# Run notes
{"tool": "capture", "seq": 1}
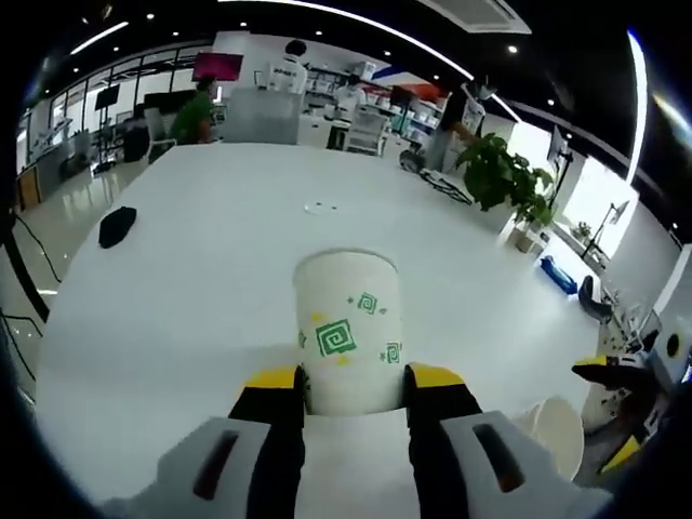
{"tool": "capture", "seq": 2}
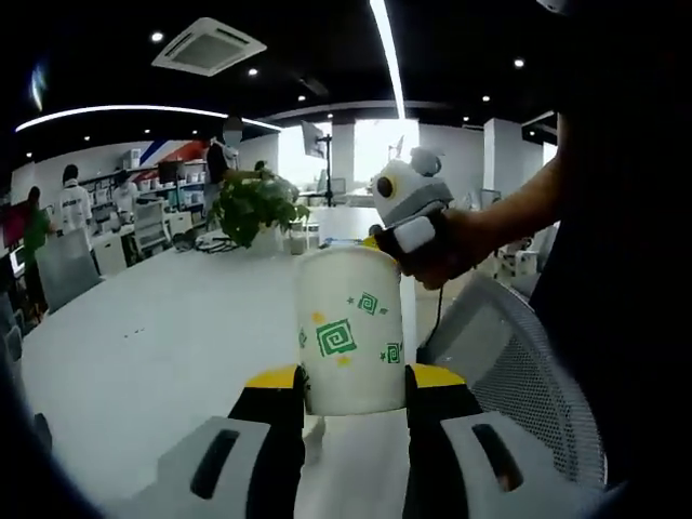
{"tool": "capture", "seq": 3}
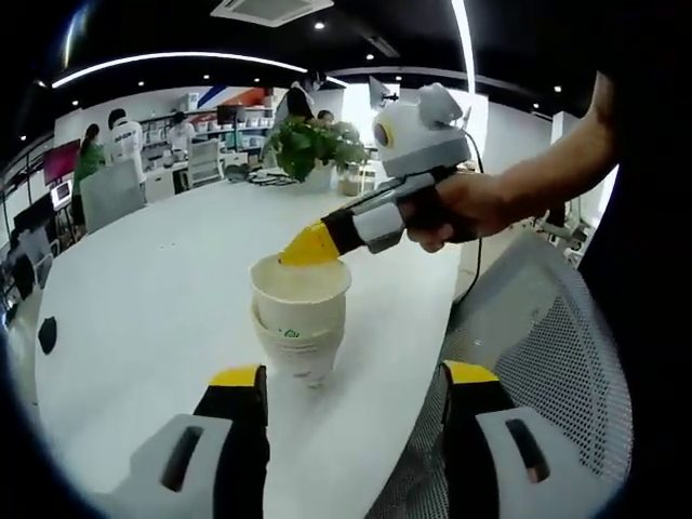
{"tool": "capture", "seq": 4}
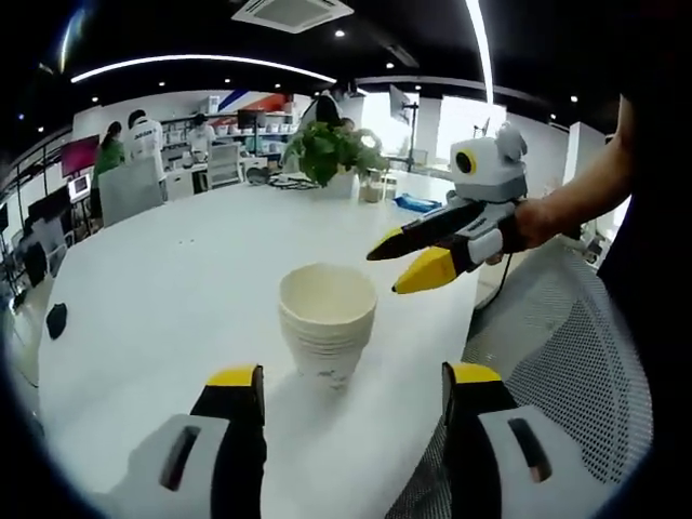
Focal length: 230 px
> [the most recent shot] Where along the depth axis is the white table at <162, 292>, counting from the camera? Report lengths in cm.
29.6 cm.
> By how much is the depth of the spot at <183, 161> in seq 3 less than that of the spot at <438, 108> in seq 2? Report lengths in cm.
153.9 cm.
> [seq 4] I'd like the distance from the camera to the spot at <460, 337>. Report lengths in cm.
27.6 cm.
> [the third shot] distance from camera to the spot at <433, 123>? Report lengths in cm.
15.1 cm.
